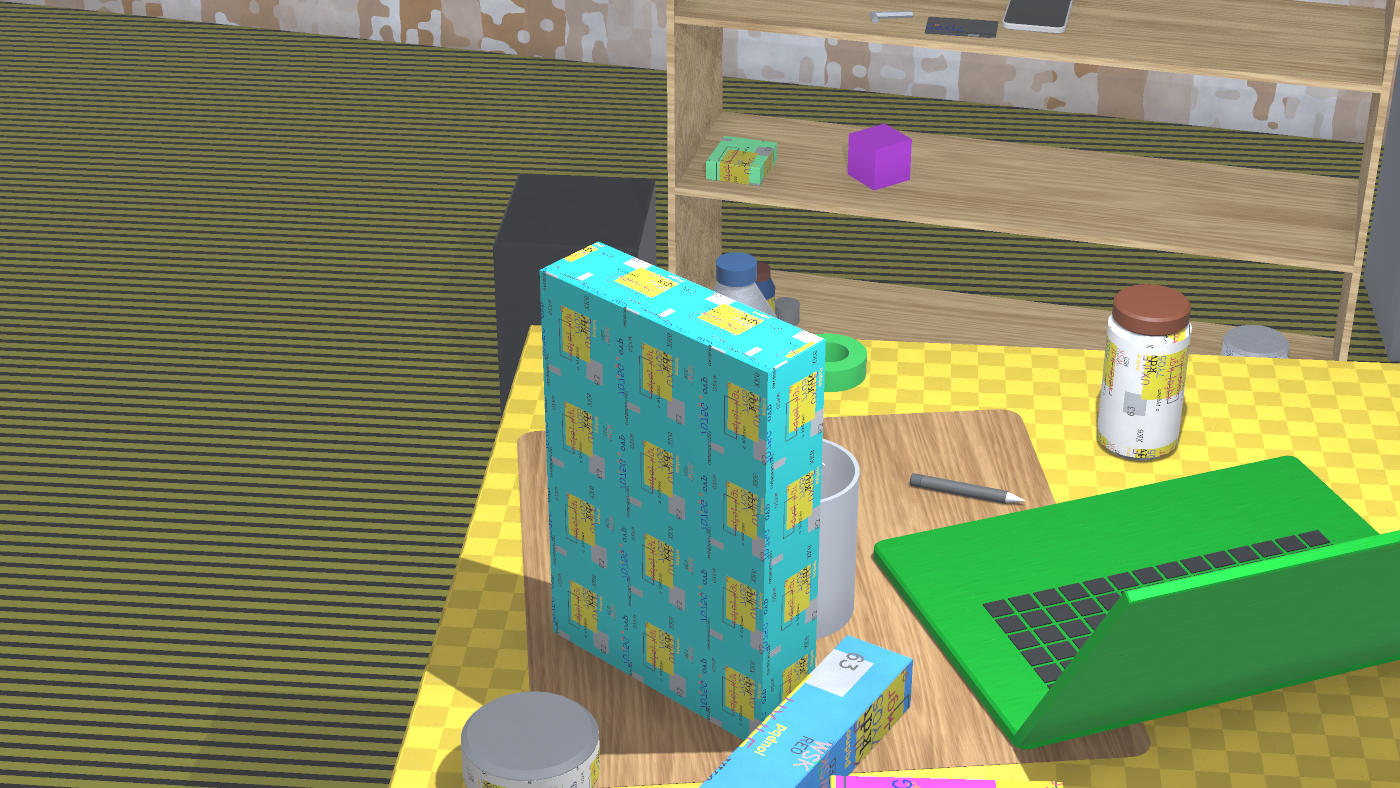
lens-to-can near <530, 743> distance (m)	1.5
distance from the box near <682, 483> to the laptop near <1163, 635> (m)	0.3
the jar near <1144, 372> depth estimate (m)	1.8
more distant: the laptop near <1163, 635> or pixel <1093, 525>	pixel <1093, 525>
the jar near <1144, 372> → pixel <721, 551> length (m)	0.4
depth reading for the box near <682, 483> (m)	1.5
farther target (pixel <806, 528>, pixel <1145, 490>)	pixel <1145, 490>
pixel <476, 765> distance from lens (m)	1.5
